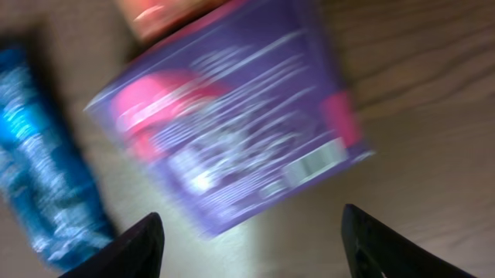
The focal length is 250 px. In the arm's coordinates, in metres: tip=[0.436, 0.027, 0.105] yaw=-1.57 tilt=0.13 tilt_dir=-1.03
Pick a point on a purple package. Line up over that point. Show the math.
Purple package: at (224, 108)
Where the gripper would land: (234, 163)
Error right in the image ≈ -0.005 m
Error up in the image ≈ 0.033 m
Image right, in the arm's axes = (cos(yaw), sin(yaw)) = (cos(-1.57), sin(-1.57)) = (0.001, -1.000)
Image up, in the arm's axes = (-sin(yaw), cos(yaw)) = (1.000, 0.001)
Move = error right * image right + error up * image up = -0.005 * (0.001, -1.000) + 0.033 * (1.000, 0.001) = (0.033, 0.005) m
Target = tip + move = (0.436, 0.027) + (0.033, 0.005) = (0.469, 0.032) m
Length of the move = sqrt(0.033^2 + 0.005^2) = 0.033 m
Lined up before moving (within 0.02 m)? 0.033 >= 0.02, so no
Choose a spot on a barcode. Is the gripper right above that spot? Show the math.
Barcode: at (327, 157)
Where the gripper would land: (234, 163)
Error right in the image ≈ 0.057 m
Error up in the image ≈ 0.001 m
Image right, in the arm's axes = (cos(yaw), sin(yaw)) = (cos(-1.57), sin(-1.57)) = (0.001, -1.000)
Image up, in the arm's axes = (-sin(yaw), cos(yaw)) = (1.000, 0.001)
Move = error right * image right + error up * image up = 0.057 * (0.001, -1.000) + 0.001 * (1.000, 0.001) = (0.001, -0.057) m
Target = tip + move = (0.436, 0.027) + (0.001, -0.057) = (0.437, -0.030) m
Length of the move = sqrt(0.001^2 + (-0.057)^2) = 0.057 m
Lined up (within 0.02 m)? 0.057 >= 0.02, so no
